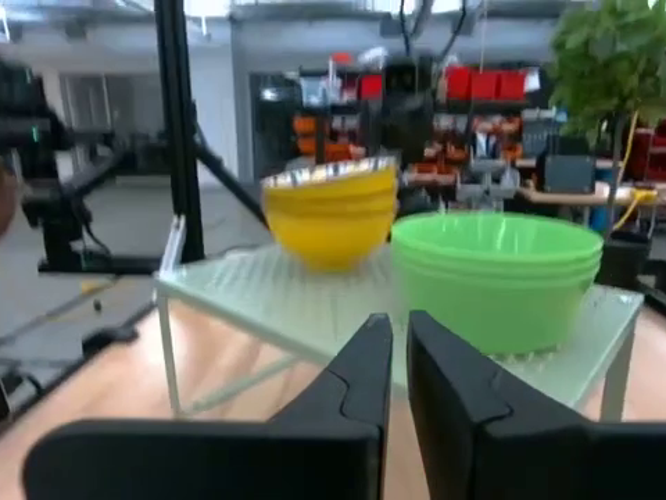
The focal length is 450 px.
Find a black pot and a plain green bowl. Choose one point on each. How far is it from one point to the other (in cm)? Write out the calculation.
Black pot: at (627, 245), depth ≈ 61.7 cm
Plain green bowl: at (512, 317), depth ≈ 22.6 cm
Offset across the image ≈ 30.8 cm
Depth offset = 61.7 - 22.6 = 39.1 cm
Distance = sqrt(offset across the image^2 + depth offset^2) = sqrt(30.8^2 + 39.1^2) = 49.8 cm
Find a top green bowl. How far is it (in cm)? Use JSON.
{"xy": [509, 238], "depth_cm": 31.4}
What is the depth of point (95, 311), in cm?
64.0
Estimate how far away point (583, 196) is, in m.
2.226
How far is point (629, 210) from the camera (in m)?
2.115
